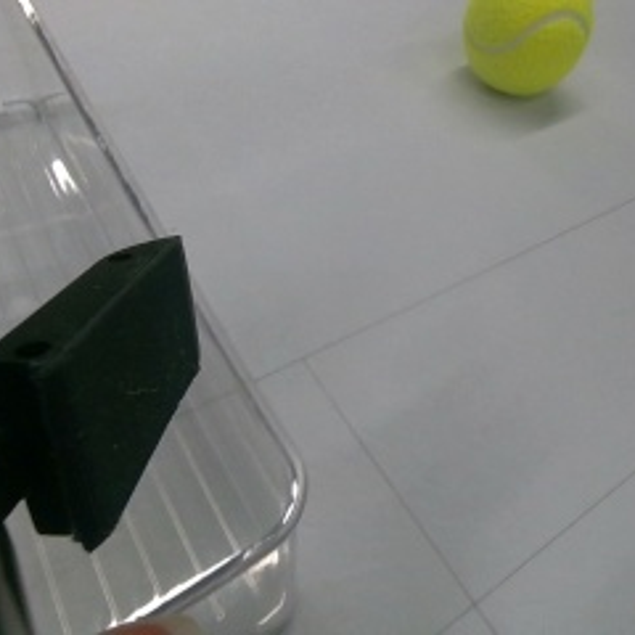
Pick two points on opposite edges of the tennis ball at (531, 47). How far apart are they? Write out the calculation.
True span: about 5.8 cm
Endpoints: (466, 47), (583, 47)
Span in the image = 583 - 466 = 117 px
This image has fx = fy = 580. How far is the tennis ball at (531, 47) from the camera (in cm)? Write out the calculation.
Depth = focal length * true span / span in the image = 580 * 5.8 / 117 = 28.8 cm
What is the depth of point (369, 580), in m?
0.15
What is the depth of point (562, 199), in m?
0.27
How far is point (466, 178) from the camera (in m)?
0.27
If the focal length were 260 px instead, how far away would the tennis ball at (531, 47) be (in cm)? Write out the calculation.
Depth = focal length * true span / span in the image = 260 * 5.8 / 117 = 12.9 cm
